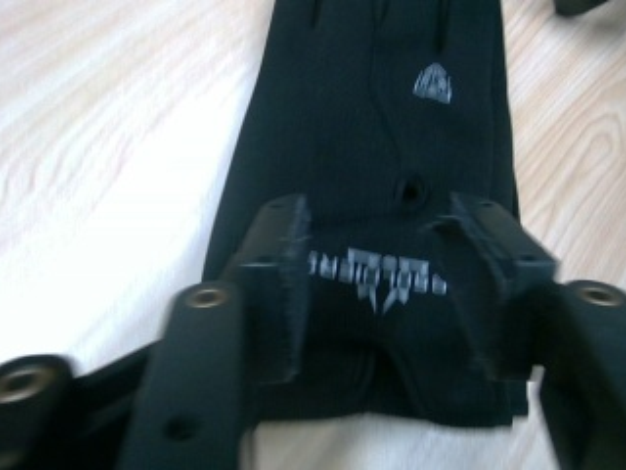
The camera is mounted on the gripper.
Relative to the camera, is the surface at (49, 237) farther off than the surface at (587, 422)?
yes
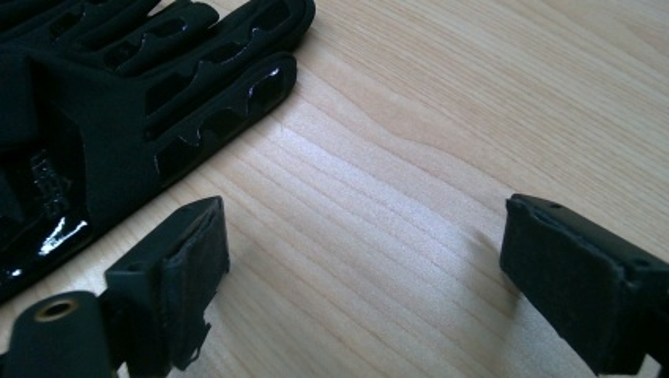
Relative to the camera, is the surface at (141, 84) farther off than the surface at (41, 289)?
yes
